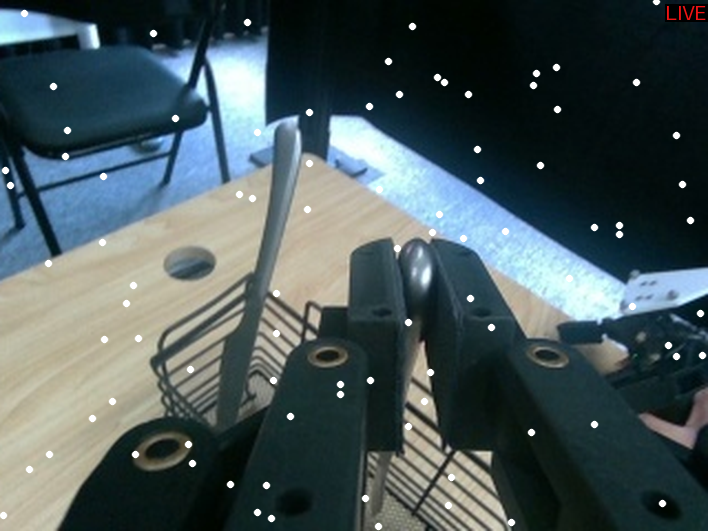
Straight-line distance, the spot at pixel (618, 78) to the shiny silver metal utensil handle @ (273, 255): 1.092 m.
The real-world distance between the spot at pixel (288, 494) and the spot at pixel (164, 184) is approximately 1.590 m.
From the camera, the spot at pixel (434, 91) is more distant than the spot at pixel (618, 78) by 0.368 m.
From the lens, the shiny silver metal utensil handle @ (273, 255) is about 0.292 m away.
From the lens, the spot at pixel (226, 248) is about 0.509 m away.
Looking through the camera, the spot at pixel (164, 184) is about 1.504 m away.
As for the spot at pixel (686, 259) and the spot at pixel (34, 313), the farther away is the spot at pixel (686, 259).
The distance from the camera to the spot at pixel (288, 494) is 0.049 m.
